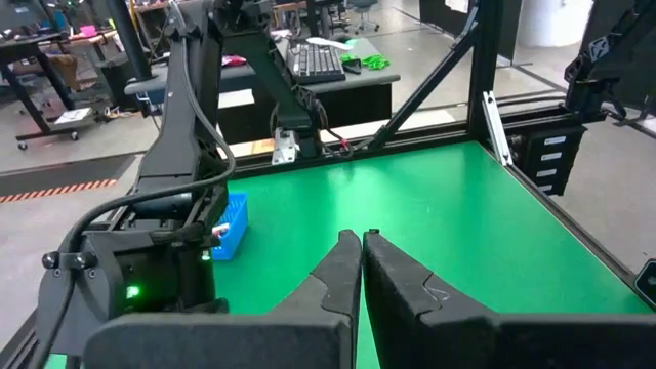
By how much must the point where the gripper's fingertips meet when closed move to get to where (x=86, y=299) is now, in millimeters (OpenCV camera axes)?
(-161, 50, 93)

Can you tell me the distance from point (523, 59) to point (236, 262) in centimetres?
423.0

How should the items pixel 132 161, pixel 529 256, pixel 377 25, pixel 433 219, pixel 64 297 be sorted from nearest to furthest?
pixel 64 297 < pixel 529 256 < pixel 433 219 < pixel 132 161 < pixel 377 25

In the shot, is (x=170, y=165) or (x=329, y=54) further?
(x=329, y=54)

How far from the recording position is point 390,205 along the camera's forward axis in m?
0.557

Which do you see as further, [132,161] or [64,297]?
[132,161]

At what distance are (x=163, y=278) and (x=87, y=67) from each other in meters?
5.224

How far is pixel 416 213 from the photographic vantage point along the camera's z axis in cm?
53.0

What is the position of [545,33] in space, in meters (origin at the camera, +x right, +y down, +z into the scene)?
(2.411, -1.738, 3.691)

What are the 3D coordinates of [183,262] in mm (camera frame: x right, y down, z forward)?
(-115, 59, 259)

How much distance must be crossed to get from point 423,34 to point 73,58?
4613mm

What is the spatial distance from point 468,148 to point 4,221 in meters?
3.149

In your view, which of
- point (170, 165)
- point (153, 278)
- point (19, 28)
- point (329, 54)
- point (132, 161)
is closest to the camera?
point (153, 278)

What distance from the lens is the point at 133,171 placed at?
2.751m

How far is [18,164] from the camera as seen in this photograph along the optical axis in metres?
3.208

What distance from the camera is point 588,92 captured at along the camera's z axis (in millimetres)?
669

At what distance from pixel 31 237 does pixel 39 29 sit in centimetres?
246.6

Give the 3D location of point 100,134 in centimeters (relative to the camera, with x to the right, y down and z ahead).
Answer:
(-250.5, -58.1, 358.5)

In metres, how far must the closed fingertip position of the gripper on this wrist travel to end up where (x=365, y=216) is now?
0.437

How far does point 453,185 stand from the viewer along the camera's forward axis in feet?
1.904

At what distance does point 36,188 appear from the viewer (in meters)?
2.752

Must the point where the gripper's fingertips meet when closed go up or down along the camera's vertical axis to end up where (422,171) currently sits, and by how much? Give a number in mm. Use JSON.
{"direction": "up", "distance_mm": 50}

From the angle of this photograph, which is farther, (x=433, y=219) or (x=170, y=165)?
(x=433, y=219)

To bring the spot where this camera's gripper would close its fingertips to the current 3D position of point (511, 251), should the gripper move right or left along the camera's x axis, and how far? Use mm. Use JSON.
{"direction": "right", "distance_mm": 231}

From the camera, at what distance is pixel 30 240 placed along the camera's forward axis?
84.20 inches

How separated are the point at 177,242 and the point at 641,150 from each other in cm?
276.7

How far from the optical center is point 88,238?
0.696 ft
